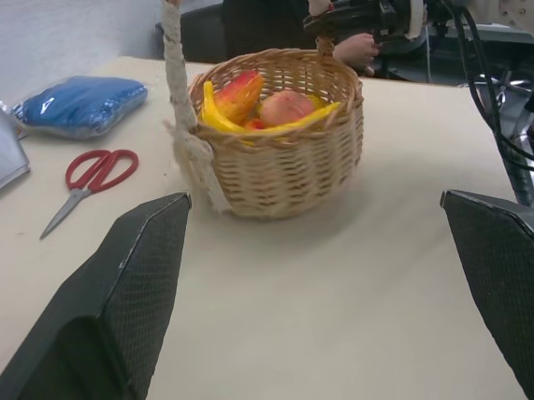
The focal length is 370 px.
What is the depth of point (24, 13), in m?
0.670
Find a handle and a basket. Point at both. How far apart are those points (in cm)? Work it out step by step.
Handle: at (108, 159), depth ≈ 50.5 cm
Basket: at (273, 176), depth ≈ 32.6 cm
Difference across the image ≈ 22.7 cm
Depth difference = 50.5 - 32.6 = 17.9 cm
Straight-line distance = √(difference across the image² + depth difference²) = √(22.7² + 17.9²) = 28.9 cm
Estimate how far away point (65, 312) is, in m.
0.056
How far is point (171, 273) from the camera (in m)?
0.084
